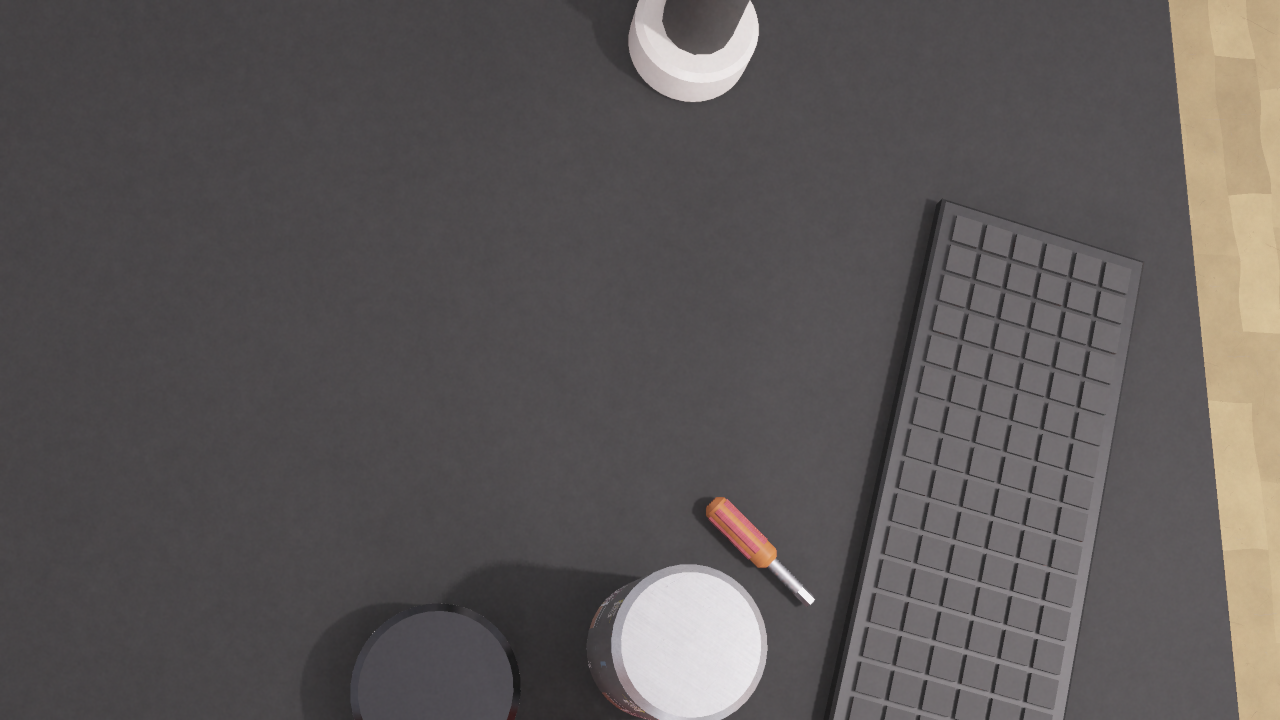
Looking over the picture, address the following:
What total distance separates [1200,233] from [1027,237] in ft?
3.280

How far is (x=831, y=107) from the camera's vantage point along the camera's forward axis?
823mm

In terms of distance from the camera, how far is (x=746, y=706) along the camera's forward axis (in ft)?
2.413

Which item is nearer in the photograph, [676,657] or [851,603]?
[676,657]

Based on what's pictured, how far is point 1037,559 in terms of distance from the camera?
76.1 cm

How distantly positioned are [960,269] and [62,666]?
0.534 m

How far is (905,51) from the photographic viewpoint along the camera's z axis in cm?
83.9

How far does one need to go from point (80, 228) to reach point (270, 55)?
0.471 feet

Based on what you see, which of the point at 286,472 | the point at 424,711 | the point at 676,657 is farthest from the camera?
the point at 286,472

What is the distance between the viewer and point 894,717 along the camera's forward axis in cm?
72.9

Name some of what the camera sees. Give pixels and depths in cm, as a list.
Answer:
- can (678,645): 62.8 cm
- keyboard (989,478): 76.8 cm

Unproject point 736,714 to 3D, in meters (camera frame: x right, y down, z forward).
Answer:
(0.052, 0.191, 0.734)

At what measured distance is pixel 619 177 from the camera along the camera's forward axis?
0.793 m

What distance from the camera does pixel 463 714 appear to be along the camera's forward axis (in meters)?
0.679

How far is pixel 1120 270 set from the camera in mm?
809

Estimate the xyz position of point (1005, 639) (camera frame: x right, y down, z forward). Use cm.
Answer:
(20.1, 15.4, 74.8)

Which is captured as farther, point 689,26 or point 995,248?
point 995,248

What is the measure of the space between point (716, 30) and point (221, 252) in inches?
11.77
